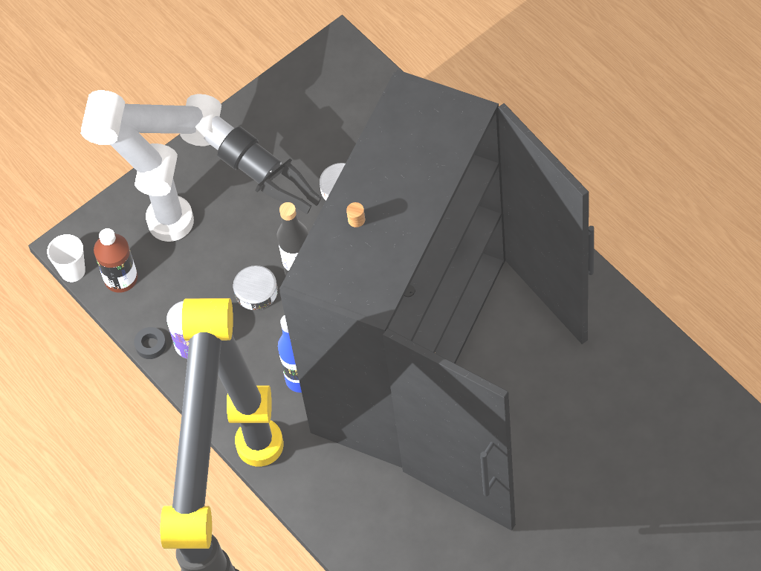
Q1. Need to know if the bottle seen at x=115, y=261 is further from the camera than the surface at x=588, y=175.
A1. no

Q2. Please give distance of the cylinder seen at x=355, y=214 from the can seen at x=255, y=288. (in m) Just the number.
A2. 0.62

Q3. How far from the camera would you say the can seen at x=255, y=288 is? (in m) Just the number.
A3. 4.71

Q4. Camera distance of the cylinder seen at x=355, y=214? (in m) Just the number.
A4. 4.14

Q5. distance the surface at x=362, y=194 and the bottle seen at x=115, y=261
(in m) Just the number.
A5. 0.68

Q6. Looking at this photo, what's the depth of the surface at x=362, y=194? (in m) Just the number.
A6. 4.20

Q7. How far is the surface at x=75, y=265 located from the surface at x=372, y=425? (in m) Just the number.
A7. 0.72

